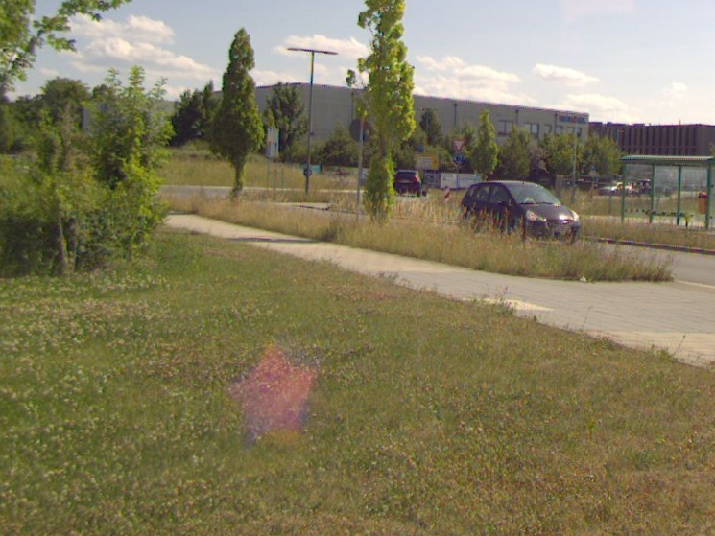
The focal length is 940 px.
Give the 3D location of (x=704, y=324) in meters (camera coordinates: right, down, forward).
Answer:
(3.56, 0.57, 9.46)

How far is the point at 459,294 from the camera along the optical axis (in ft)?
32.7

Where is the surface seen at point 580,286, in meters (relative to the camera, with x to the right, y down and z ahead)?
(3.01, 0.25, 12.58)

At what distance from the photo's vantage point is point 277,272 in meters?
11.4

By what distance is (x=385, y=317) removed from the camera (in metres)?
8.28

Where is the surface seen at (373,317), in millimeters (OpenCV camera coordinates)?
(155, 404, 8304)

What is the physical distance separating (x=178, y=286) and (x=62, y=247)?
187cm

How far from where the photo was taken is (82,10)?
12358mm

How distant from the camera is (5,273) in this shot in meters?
10.1

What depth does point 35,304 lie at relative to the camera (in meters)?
8.30

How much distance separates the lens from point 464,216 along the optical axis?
66.6ft

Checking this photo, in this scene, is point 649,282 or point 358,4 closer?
point 649,282

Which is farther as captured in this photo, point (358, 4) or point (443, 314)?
point (358, 4)

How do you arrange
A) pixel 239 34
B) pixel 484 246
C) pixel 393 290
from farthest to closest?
1. pixel 239 34
2. pixel 484 246
3. pixel 393 290

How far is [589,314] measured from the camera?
31.2ft

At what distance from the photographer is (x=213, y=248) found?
14.4m

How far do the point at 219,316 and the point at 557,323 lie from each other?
9.40 feet

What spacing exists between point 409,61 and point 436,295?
1333cm

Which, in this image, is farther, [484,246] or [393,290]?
[484,246]

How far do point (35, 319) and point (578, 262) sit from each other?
30.0 feet

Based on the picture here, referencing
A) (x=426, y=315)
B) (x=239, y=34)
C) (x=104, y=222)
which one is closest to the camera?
(x=426, y=315)

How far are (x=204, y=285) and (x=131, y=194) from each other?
2632 mm

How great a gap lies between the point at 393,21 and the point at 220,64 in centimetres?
1164
